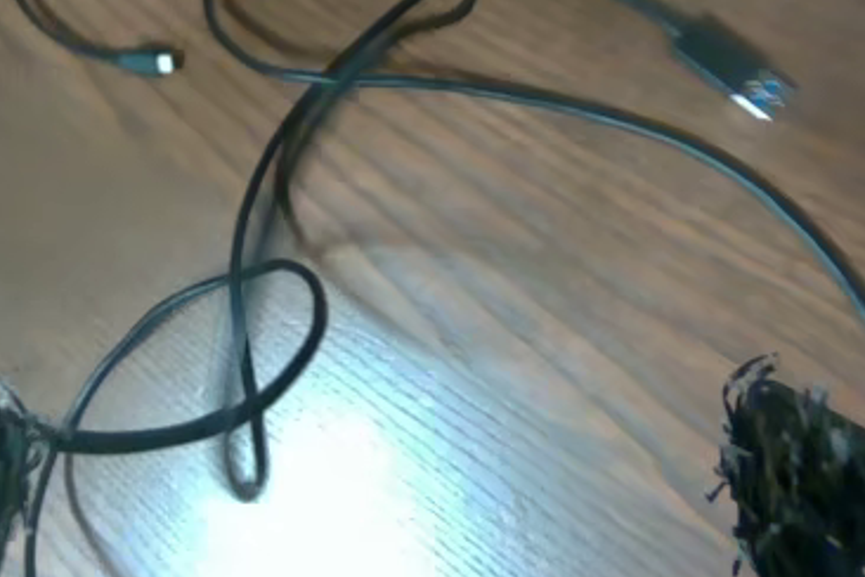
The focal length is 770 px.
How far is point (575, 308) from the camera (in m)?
0.268
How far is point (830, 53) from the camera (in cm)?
24.6
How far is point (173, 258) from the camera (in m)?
0.332
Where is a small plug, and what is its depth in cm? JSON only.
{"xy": [729, 62], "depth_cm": 25.5}
